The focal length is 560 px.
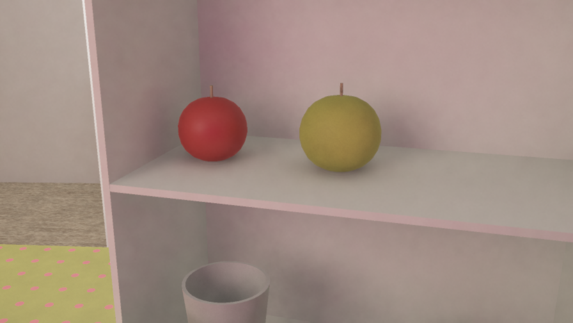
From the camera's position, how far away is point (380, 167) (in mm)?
470

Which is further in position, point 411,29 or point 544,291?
point 544,291

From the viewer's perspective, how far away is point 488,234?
1.748 feet

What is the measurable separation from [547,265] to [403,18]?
0.266m

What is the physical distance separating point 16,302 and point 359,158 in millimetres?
474

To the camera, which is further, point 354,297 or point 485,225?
point 354,297

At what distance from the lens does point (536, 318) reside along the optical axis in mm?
543

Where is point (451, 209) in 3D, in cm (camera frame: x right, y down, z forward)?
(11.2, 3.3, 37.9)

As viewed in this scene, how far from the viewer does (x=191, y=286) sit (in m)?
0.494

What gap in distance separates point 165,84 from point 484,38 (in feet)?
0.932

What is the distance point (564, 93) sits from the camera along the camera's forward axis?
0.480 m

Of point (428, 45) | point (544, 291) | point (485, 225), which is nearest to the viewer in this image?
point (485, 225)

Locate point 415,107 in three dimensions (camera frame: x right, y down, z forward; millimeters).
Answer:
(120, -50, 518)

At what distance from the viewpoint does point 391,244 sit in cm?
56.3

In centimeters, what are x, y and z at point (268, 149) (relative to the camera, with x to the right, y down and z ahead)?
(-1.7, -1.2, 52.5)

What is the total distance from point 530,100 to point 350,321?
0.290m

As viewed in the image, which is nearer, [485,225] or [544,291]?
[485,225]

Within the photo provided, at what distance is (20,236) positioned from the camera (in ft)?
8.643

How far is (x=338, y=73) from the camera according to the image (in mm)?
529

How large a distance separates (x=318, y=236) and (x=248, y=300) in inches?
5.93

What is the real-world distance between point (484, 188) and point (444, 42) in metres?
0.146

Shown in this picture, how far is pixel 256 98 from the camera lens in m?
0.559

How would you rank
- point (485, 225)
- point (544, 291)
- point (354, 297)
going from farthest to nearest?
point (354, 297), point (544, 291), point (485, 225)
